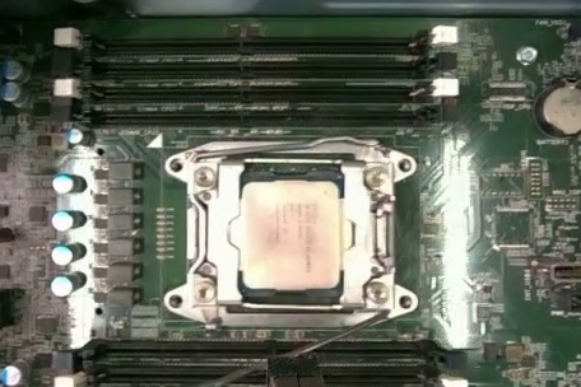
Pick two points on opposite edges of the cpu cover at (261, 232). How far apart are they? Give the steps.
Physical size ~ 8.2 cm
Edge pixels: (189, 232), (393, 232)
Size in pixels = 393 - 189 = 204 px
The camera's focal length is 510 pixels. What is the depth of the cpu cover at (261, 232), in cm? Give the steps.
Depth = focal length * physical size / size in pixels = 510 * 8.2 / 204 = 20.5 cm
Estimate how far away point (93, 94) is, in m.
0.20
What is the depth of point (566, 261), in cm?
20.7
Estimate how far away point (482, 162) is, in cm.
20.9
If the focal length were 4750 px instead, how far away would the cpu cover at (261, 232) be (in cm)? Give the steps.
Depth = focal length * physical size / size in pixels = 4750 * 8.2 / 204 = 190.9 cm
